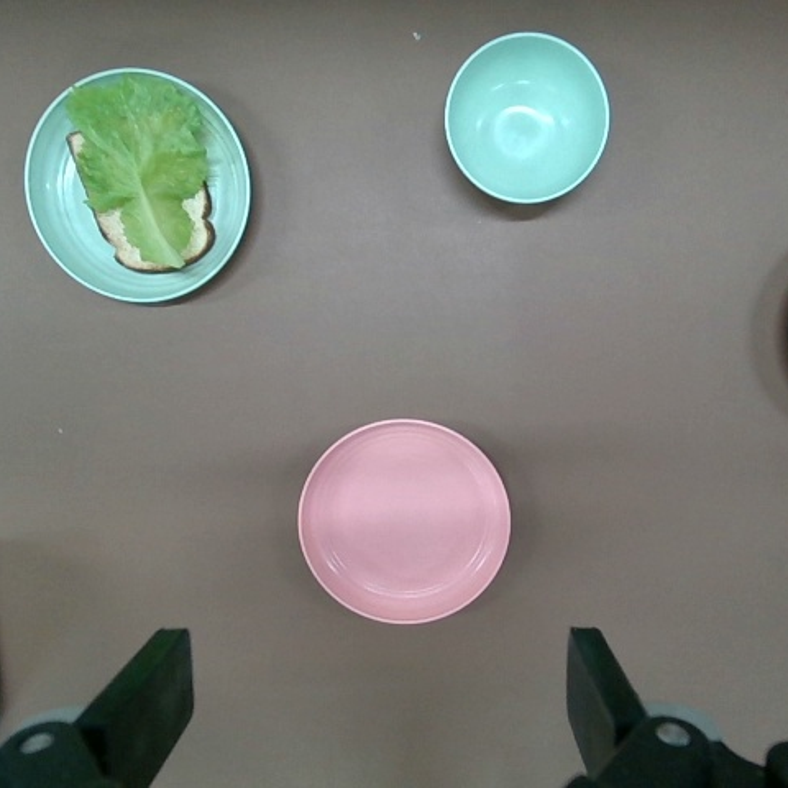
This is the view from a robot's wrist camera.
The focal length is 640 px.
(1) Can you tell whether the pink plate seen at (x=404, y=504) is broader than 400 millimetres? (yes/no)
Solution: no
(2) For my lab report, what is the width of the mint bowl seen at (x=527, y=107)? Reply in plain English.
Solution: From the image, the width of the mint bowl seen at (x=527, y=107) is estimated at 138 millimetres.
(3) How much distance separates the camera from the green plate seen at (x=64, y=222)? Reply in plain English.
Solution: Along the camera's viewing axis, the green plate seen at (x=64, y=222) is 571 millimetres out.
(4) Can you tell how far the mint bowl seen at (x=527, y=107) is from the camera? Reply in plain English.
Solution: The distance from the camera to the mint bowl seen at (x=527, y=107) is 556 millimetres.
